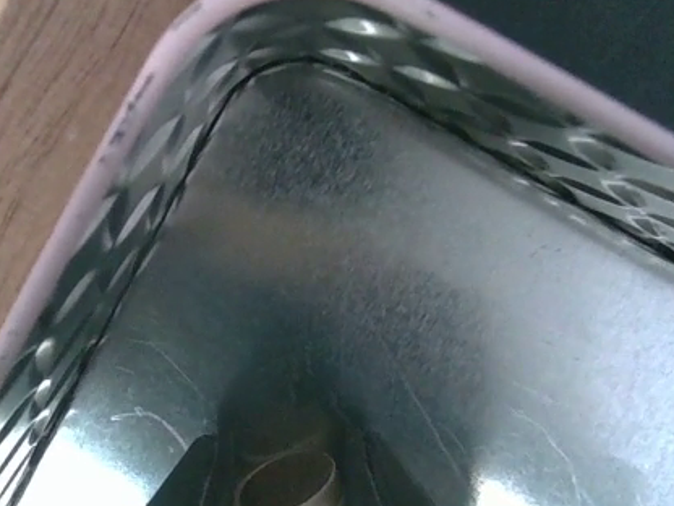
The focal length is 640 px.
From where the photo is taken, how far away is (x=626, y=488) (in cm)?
10.2

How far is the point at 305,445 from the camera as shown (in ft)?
0.318

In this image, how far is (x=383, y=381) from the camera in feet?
0.316

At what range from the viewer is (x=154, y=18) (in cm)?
6.7

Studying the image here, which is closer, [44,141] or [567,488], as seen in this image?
[44,141]

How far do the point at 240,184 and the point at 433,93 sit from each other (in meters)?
0.032

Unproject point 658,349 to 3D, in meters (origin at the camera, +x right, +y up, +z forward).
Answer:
(0.047, -0.014, 0.098)

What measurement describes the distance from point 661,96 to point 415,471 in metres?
0.066

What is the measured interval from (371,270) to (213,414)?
33mm

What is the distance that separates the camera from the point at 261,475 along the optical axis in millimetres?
90

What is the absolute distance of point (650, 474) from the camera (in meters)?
0.101

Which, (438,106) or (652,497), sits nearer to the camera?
(438,106)

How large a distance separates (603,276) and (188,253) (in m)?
0.060

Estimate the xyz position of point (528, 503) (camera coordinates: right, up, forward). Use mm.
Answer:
(29, -38, 101)

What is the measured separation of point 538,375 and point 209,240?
5.3 cm

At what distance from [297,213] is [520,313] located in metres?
0.036

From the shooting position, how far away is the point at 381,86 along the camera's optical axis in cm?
8.7

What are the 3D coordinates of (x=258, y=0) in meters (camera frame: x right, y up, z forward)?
(-0.006, 0.018, 0.045)

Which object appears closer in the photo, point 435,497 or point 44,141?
point 44,141

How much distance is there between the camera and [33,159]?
0.068 meters

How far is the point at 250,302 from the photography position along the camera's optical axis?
93 mm
